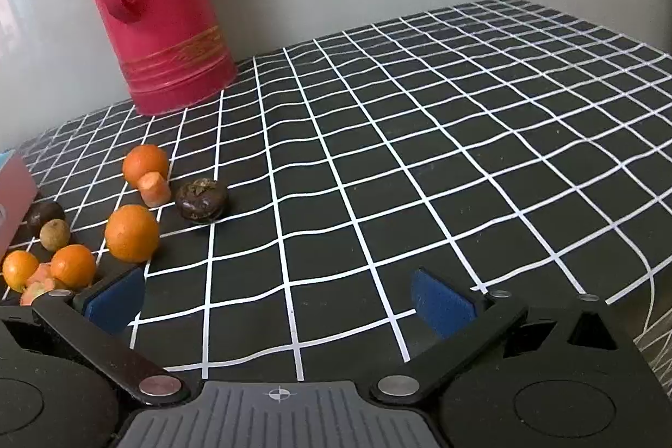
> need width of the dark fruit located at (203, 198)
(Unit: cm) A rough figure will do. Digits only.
4
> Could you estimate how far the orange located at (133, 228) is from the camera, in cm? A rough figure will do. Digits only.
25
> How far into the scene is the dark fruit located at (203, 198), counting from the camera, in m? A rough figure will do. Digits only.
0.28
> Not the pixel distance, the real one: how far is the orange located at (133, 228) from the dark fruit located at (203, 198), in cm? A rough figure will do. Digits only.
5
